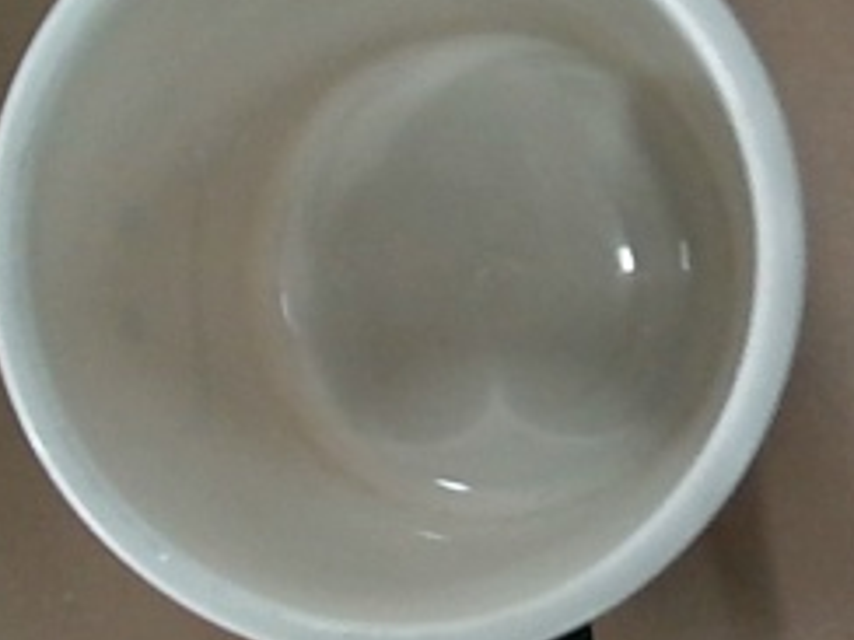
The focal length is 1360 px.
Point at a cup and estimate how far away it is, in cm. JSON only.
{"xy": [393, 197], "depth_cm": 24.0}
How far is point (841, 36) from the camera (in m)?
0.23
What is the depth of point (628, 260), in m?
0.24
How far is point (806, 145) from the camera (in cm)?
23.6
